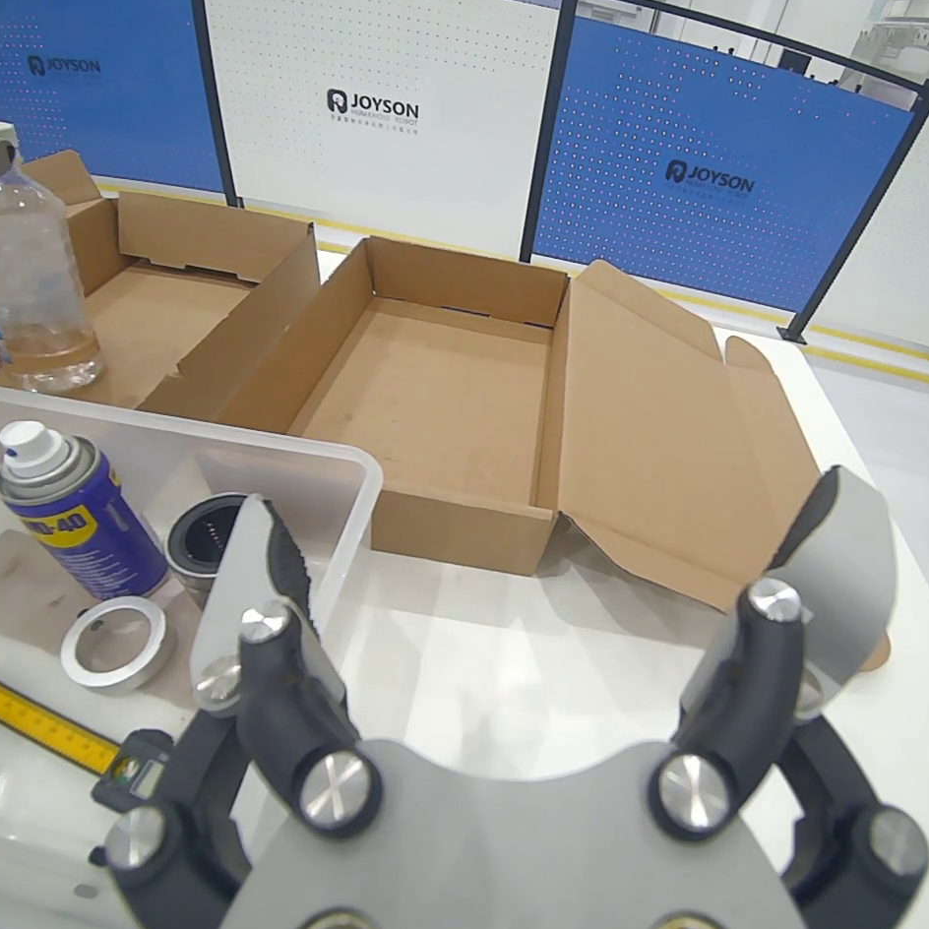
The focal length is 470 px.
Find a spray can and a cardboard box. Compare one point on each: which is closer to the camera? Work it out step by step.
Spray can: pixel (55, 481), depth ≈ 19.3 cm
Cardboard box: pixel (164, 268), depth ≈ 48.4 cm
Comparison: 19.3 < 48.4
Answer: spray can
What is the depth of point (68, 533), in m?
0.207
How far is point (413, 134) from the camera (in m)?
2.014
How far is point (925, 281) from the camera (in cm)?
216.5
